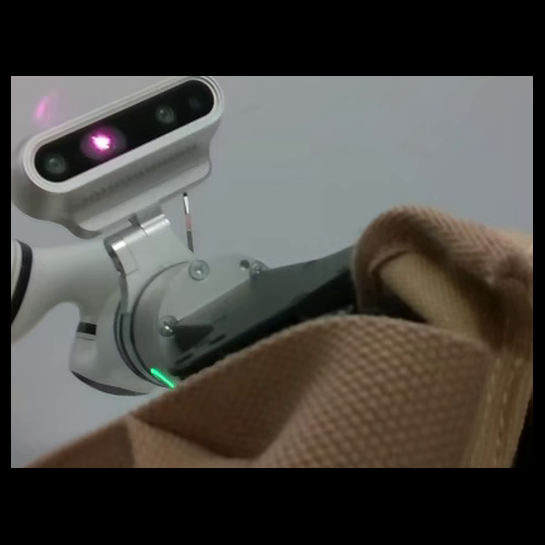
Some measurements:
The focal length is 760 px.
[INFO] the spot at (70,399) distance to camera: 30.1 inches
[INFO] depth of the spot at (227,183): 29.6 inches
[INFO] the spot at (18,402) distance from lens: 29.9 inches
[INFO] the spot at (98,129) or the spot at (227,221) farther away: the spot at (227,221)
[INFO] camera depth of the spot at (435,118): 30.2 inches
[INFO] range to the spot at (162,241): 12.1 inches
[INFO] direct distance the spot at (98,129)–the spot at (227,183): 18.9 inches
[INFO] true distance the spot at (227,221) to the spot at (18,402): 10.6 inches
